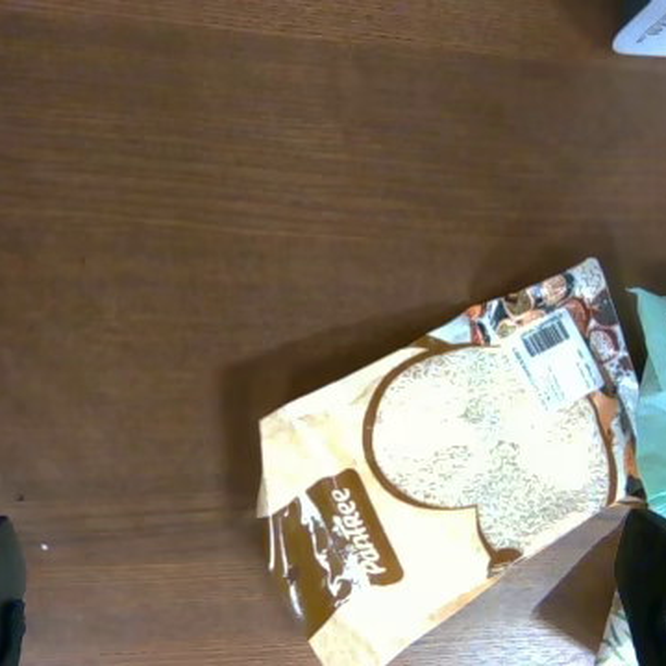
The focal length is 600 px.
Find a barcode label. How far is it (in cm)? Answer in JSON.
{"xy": [550, 333], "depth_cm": 33.2}
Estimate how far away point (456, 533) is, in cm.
32.2
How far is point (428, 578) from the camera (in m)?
0.320
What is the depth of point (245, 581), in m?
0.330
